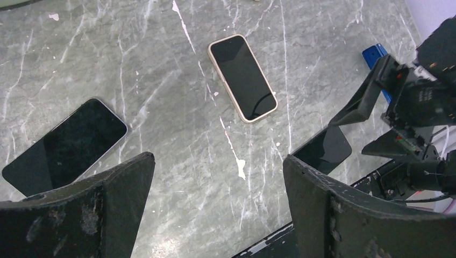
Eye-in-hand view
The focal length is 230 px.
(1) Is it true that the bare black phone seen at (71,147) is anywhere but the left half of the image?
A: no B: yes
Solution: A
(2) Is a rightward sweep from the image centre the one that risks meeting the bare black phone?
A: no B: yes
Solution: A
